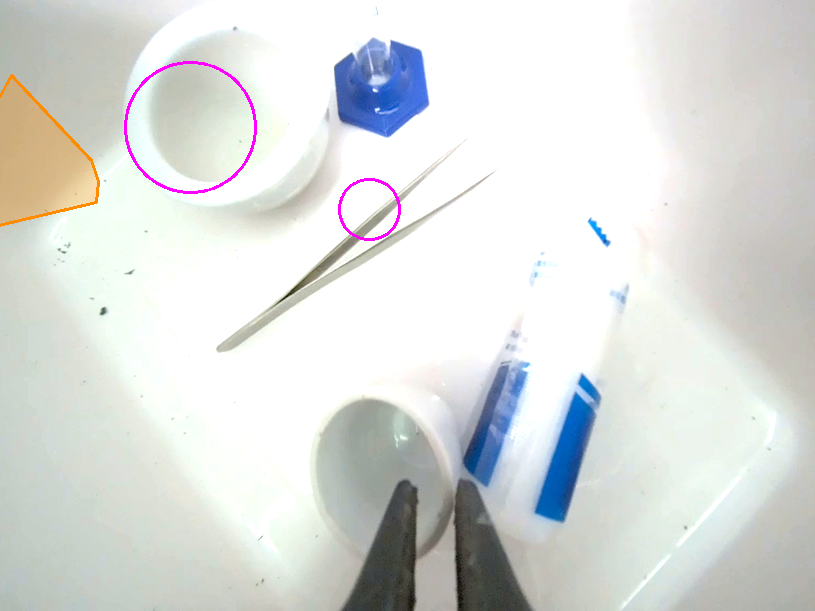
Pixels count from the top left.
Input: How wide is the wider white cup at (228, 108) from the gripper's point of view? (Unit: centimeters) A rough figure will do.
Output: The width of the wider white cup at (228, 108) is 7 centimetres.
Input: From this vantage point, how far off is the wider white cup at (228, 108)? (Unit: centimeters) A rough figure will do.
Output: From the lens, the wider white cup at (228, 108) is about 14 centimetres away.
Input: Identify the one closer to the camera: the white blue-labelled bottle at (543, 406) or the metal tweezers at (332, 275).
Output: Between the white blue-labelled bottle at (543, 406) and the metal tweezers at (332, 275), the lens is nearest to the white blue-labelled bottle.
